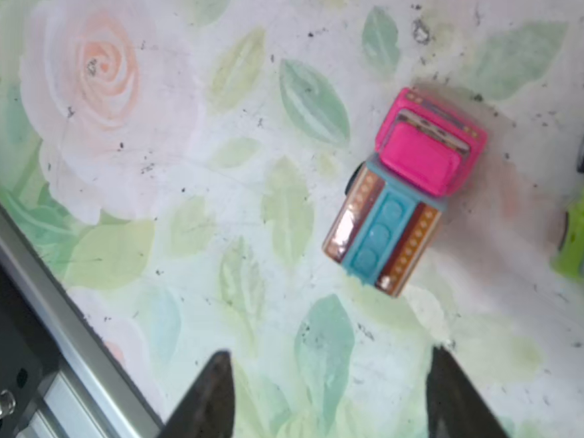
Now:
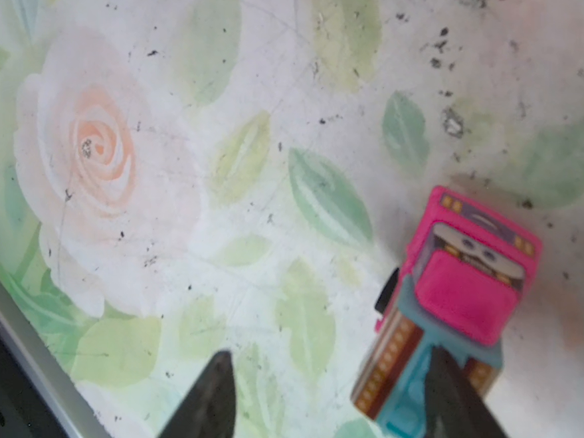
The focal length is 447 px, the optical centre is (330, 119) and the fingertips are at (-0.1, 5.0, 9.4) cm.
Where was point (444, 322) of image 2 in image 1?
[400, 176]
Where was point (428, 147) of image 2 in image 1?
[400, 53]
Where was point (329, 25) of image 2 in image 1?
out of view
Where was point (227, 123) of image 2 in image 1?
[226, 39]
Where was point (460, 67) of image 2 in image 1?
out of view
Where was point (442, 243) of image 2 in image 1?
[405, 119]
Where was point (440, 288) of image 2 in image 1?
[400, 152]
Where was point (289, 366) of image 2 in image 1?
[270, 254]
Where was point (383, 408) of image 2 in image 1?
[347, 252]
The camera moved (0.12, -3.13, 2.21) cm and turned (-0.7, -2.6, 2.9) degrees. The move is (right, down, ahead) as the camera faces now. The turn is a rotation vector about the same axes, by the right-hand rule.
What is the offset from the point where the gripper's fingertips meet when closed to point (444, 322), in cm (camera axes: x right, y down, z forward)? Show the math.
In image 1: (400, 176)
Lens distortion: small
Without the rotation = (400, 176) rotated by (0.7, 2.6, -2.9) degrees = (424, 167)
Parallax in y = 167 - 322 = -155 px
Pixels from centre = 167 - 119 = 48 px
Depth = (focal length * move down - pixels from centre * move ahead) / parallax = (447 * (-3.13) - 48 * 2.21) / (-155) = (-1399.11 - 106.08) / (-155) = -1505.19 / (-155) = 9.7 cm
Right of the camera ≈ 2.5 cm
Down from the camera ≈ 4.1 cm
From the fingertips = (right, down, depth) - fingertips = (2.5, 4.1, 9.7) - (-0.1, 5.0, 9.4) = (2.6, -0.9, 0.3) cm
Between the fingers? maybe
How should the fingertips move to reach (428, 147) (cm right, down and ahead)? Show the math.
In image 1: (400, 53)
Lens distortion: small
Without the rotation = (400, 53) rotated by (0.7, 2.6, -2.9) degrees = (417, 43)
Parallax in y = 43 - 147 = -104 px
Pixels from centre = 43 - 119 = -76 px
Depth = (focal length * move down - pixels from centre * move ahead) / parallax = (447 * (-3.13) - (-76) * 2.21) / (-104) = (-1399.11 - (-167.96)) / (-104) = -1231.15 / (-104) = 11.8 cm
Right of the camera = (x - centre x) * depth / focal length = (428 - 330) * 11.8 / 447 = 2.6 cm
Down from the camera = (y - centre y) * depth / focal length = (147 - 119) * 11.8 / 447 = 0.7 cm
From the fingertips = (right, down, depth) - fingertips = (2.6, 0.7, 11.8) - (-0.1, 5.0, 9.4) = (2.7, -4.3, 2.4) cm
Between the fingers? no
